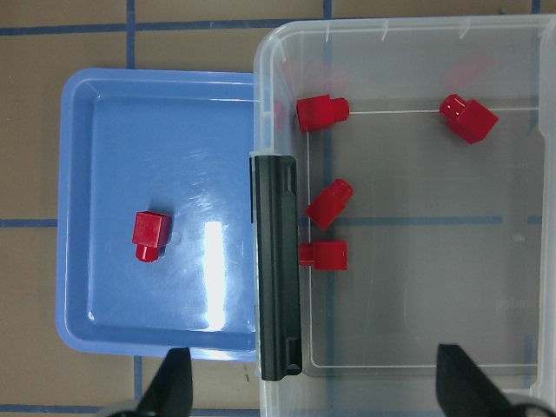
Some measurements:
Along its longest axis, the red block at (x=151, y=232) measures 5.9 centimetres.
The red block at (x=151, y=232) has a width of 3.9 centimetres.
